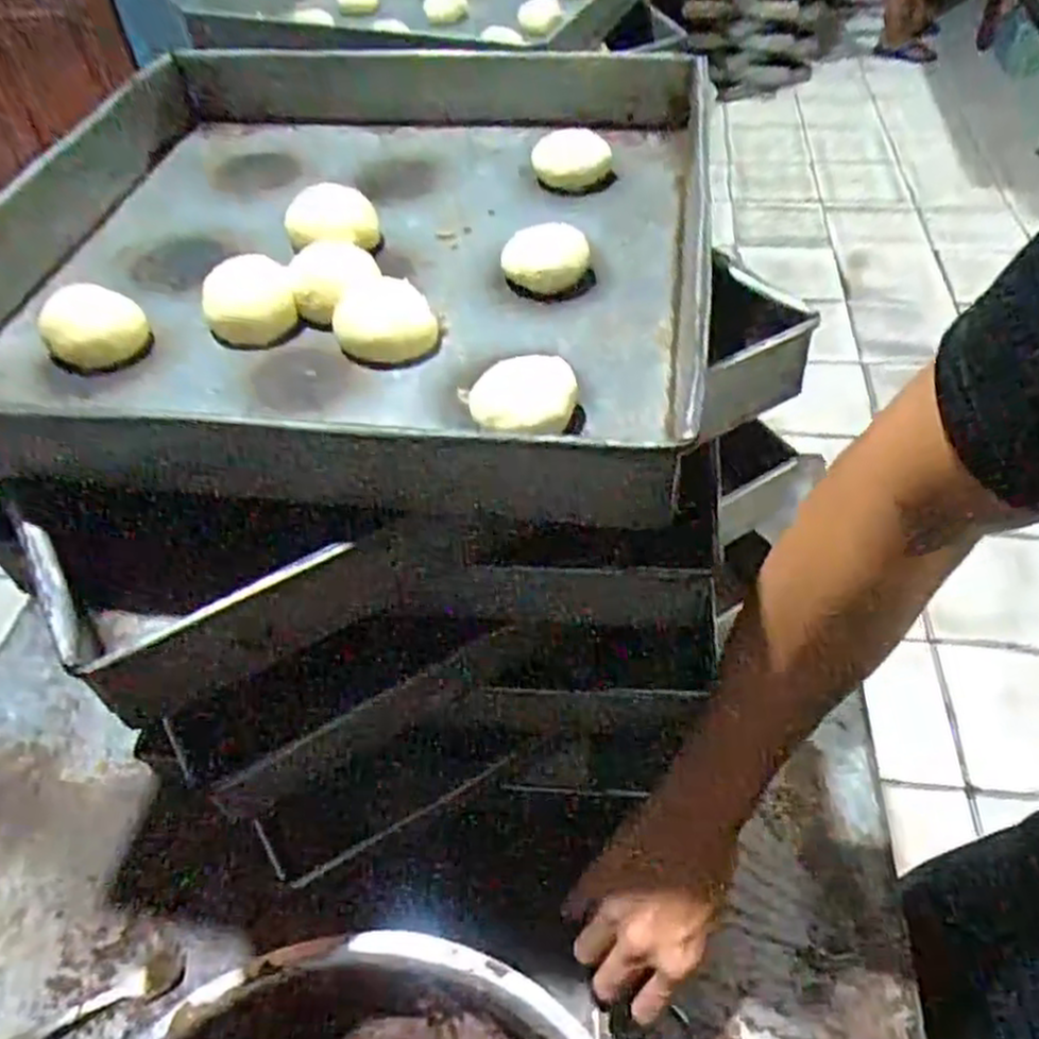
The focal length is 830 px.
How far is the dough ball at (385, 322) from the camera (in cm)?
50.4
